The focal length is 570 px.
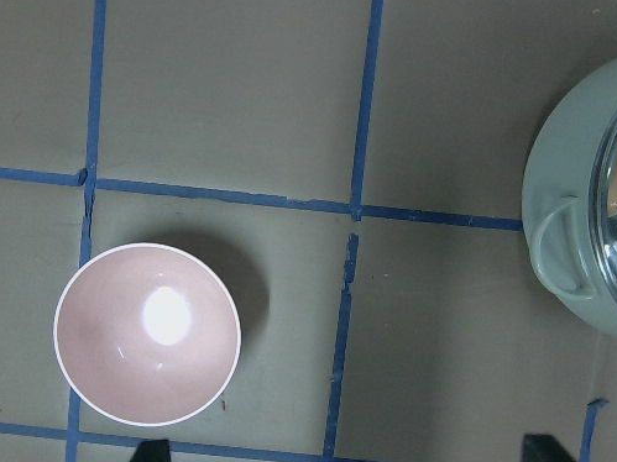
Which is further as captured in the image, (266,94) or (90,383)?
(266,94)

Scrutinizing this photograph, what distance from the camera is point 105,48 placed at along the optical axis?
0.50 meters

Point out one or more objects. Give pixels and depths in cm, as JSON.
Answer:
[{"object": "empty pink bowl", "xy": [146, 332], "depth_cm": 51.3}]

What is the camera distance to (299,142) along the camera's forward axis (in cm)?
51.1

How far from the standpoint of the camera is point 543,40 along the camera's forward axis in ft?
1.66

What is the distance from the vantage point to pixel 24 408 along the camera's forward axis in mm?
525

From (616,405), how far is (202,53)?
0.49 meters

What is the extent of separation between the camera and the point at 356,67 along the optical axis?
1.664 feet

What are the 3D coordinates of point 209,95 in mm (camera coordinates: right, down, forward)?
(-87, -119, 507)

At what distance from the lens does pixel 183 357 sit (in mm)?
512

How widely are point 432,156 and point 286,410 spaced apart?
0.27 meters

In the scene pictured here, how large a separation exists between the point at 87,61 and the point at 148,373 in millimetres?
281

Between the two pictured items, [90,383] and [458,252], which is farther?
[458,252]

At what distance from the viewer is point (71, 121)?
0.51m

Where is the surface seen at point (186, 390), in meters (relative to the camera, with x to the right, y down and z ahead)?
(-0.105, 0.137, 0.486)

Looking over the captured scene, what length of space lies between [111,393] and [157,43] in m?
0.30

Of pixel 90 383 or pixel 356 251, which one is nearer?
pixel 90 383

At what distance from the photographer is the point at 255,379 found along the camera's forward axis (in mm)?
526
